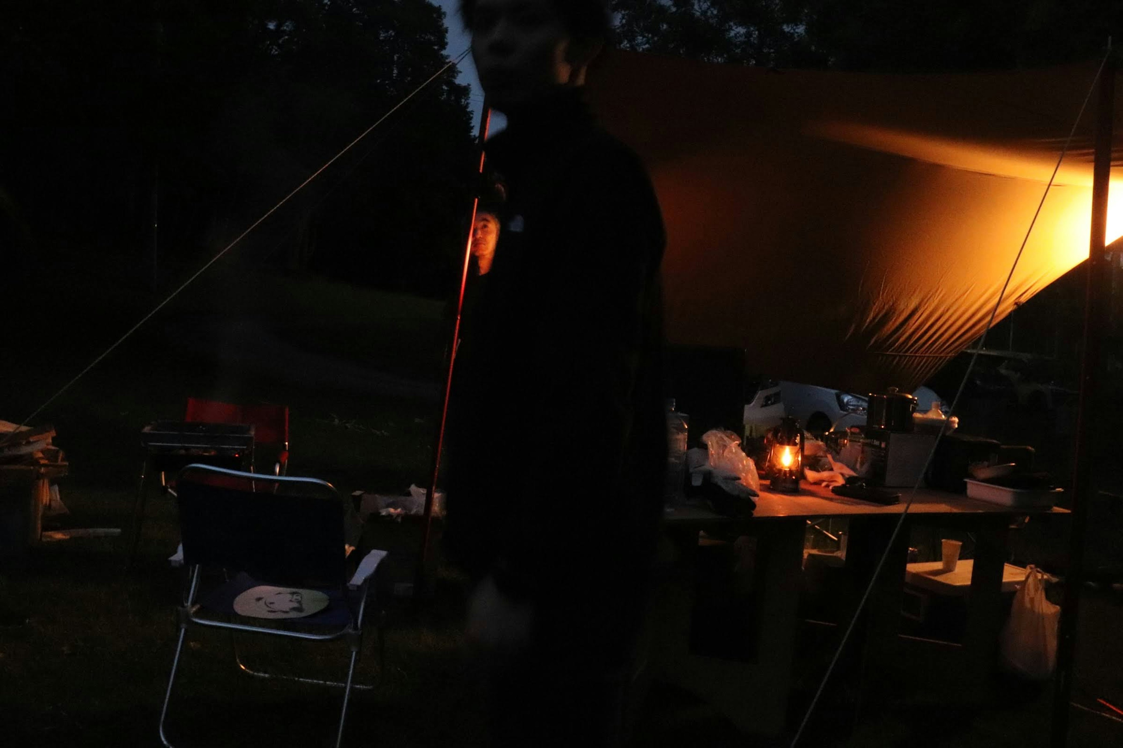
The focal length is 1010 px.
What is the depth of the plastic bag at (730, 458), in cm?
361.9
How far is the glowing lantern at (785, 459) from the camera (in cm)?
403.1
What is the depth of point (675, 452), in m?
3.514
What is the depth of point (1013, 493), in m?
4.020
